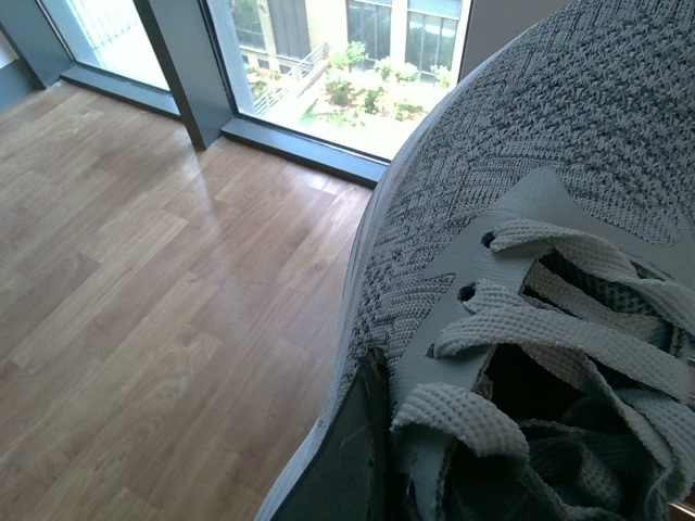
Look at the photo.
Question: What's the depth to the surface at (450, 182) in mm? Digits only.
Answer: 100

Question: what is distance of the surface at (595, 275) to the camera
Measure in mm. Digits only.
Answer: 83

Question: Of the two, the surface at (655, 466) and the surface at (505, 169), which one is farther back?
Answer: surface at (505, 169)

Question: The surface at (647, 310): more than 140 millimeters from the lens or not?
Answer: no

Question: Depth estimate for the surface at (388, 299), please. Measure in mm. Digits only.
Answer: 95

Question: Guess how far the surface at (464, 327) is from the lens. Measure in mm. Digits only.
Answer: 76

